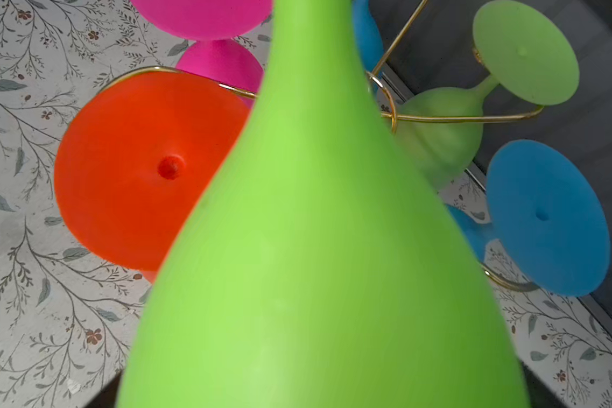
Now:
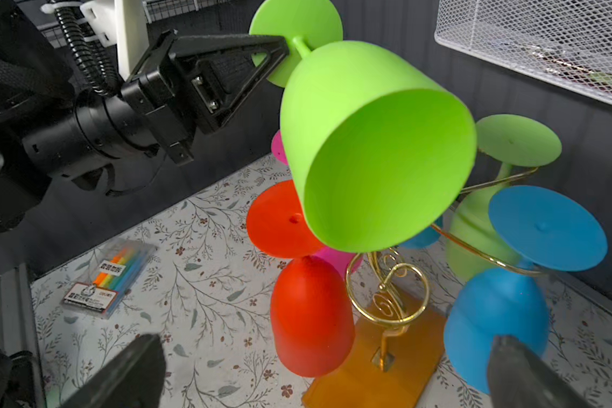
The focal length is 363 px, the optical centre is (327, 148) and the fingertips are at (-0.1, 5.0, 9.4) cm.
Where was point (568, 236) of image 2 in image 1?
[569, 237]
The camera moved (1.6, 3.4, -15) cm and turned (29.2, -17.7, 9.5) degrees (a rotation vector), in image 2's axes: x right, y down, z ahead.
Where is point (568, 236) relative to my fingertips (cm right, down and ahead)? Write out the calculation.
Same point in image 1: (569, 237)
Lens distortion: small
Without the rotation = (569, 237) rotated by (-29.2, 17.7, -9.5) degrees = (985, 491)
Disparity in x = 985 − 568 = 417 px
Pixels from centre = 985 − 327 = 658 px
Depth = (focal length × move right − pixels from centre × move ahead) ÷ disparity = (363 × 1.6 − 658 × (-15)) ÷ 417 = (580.8 − (-9870)) ÷ 417 = 10450.8 ÷ 417 = 25.1 cm
Right of the camera ≈ 16.7 cm
Down from the camera ≈ 5.7 cm
From the fingertips = (right, down, depth) − fingertips = (16.7, 5.7, 25.1) − (-0.1, 5.0, 9.4) = (16.8, 0.7, 15.7) cm
If I closed now, would that point be between the fingertips? no
